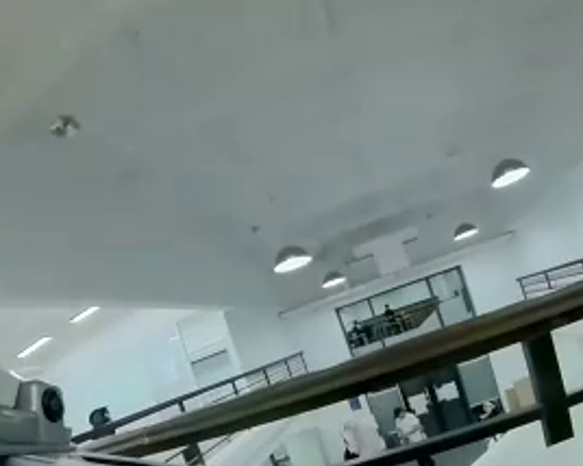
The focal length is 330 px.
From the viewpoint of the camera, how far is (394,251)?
6585 mm

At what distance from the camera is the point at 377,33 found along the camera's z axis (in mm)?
2997

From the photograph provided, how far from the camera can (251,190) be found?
14.767ft

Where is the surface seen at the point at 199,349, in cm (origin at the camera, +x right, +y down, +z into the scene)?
(-178.0, 207.7, 585.3)

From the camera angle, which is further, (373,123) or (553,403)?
(373,123)

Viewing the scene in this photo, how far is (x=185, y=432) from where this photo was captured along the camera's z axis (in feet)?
2.328

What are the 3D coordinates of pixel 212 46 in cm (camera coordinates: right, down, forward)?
(-67.0, -155.2, 275.6)

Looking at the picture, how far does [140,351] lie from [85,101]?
4.848 metres

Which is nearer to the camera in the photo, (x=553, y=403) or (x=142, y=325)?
(x=553, y=403)

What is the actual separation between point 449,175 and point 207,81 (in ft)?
13.178

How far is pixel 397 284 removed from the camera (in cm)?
766.2

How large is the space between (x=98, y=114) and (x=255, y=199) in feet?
7.533

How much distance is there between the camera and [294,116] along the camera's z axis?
3670 mm

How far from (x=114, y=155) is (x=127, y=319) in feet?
13.549

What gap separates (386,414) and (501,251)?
501.4 centimetres

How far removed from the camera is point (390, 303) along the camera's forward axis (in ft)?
24.840

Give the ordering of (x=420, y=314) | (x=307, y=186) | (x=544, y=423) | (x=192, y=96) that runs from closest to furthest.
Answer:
(x=544, y=423) → (x=192, y=96) → (x=307, y=186) → (x=420, y=314)

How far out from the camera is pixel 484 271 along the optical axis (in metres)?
7.188

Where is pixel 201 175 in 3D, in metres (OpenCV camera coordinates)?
(-1.044, -0.686, 3.992)

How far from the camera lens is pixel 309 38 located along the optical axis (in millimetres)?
2932

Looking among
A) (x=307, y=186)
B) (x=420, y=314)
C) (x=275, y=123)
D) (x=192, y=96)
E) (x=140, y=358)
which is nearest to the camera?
(x=192, y=96)

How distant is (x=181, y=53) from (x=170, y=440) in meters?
2.871

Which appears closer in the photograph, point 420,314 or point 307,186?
point 307,186
